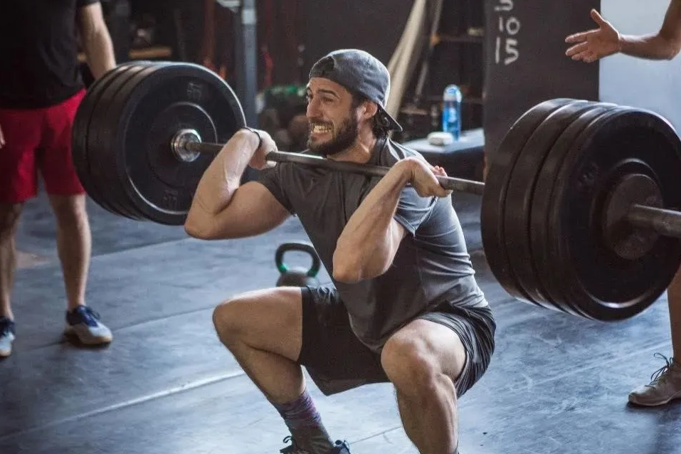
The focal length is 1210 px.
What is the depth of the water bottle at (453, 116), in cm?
586.3
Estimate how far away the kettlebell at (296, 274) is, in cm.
387.9
